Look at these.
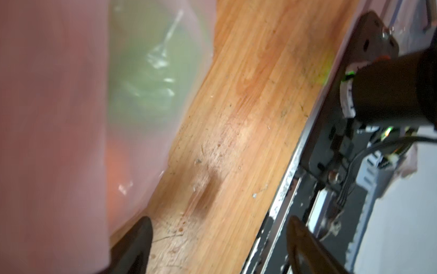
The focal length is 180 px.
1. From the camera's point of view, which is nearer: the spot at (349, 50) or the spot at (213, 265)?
The spot at (213, 265)
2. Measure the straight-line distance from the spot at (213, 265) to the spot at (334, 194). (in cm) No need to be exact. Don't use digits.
Fourteen centimetres
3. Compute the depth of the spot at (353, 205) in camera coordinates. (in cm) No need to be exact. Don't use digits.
Twenty centimetres
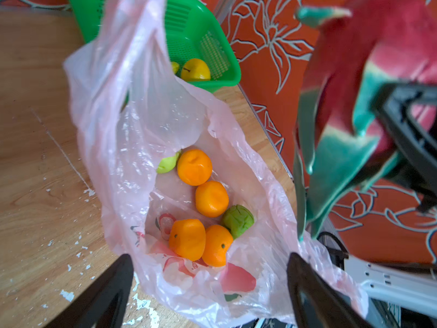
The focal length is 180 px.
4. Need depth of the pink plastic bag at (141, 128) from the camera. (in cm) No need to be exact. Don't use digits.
Twenty centimetres
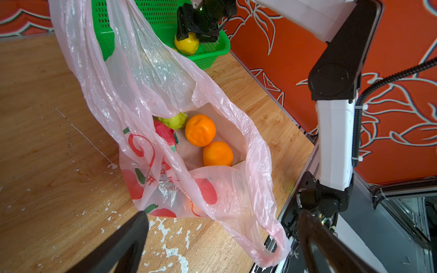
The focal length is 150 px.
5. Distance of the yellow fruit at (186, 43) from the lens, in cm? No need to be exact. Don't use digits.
Forty-two centimetres
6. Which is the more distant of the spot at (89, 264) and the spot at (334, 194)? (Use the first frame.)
The spot at (334, 194)
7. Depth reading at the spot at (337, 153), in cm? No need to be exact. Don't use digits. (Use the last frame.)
Thirty centimetres
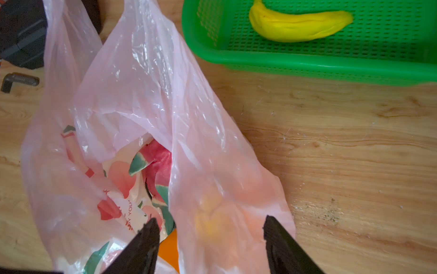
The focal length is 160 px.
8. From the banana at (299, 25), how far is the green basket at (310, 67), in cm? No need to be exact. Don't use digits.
Eleven centimetres
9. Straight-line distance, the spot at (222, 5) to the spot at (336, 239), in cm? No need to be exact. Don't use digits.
Forty centimetres
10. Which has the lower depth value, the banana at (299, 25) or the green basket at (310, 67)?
The green basket
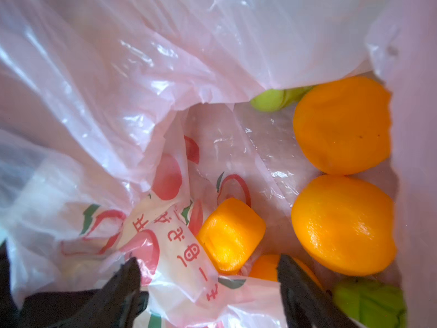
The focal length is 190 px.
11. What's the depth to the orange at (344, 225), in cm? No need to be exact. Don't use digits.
Fourteen centimetres
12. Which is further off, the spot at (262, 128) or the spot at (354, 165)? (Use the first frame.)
The spot at (354, 165)
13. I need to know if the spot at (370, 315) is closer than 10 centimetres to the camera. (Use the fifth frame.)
No
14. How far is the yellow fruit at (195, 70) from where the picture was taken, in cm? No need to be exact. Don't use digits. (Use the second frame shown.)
Forty-six centimetres
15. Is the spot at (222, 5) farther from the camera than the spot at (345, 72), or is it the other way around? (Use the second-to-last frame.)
The spot at (222, 5)
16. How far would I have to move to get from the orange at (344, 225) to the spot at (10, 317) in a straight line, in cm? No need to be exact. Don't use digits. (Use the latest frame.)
Twenty-two centimetres
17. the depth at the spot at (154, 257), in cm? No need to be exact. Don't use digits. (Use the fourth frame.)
Eight centimetres
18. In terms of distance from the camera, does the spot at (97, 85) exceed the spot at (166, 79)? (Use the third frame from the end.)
No
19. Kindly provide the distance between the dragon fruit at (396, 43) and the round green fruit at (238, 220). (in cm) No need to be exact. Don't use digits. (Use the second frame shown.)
Thirty-five centimetres
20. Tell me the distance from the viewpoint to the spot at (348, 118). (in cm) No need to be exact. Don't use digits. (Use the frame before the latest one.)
Twenty-five centimetres
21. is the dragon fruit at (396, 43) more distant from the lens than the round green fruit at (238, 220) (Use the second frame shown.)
No
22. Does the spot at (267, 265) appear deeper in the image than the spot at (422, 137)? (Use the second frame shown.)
Yes
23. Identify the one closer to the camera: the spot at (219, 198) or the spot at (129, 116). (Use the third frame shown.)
The spot at (129, 116)
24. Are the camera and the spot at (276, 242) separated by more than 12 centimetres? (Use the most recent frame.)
Yes
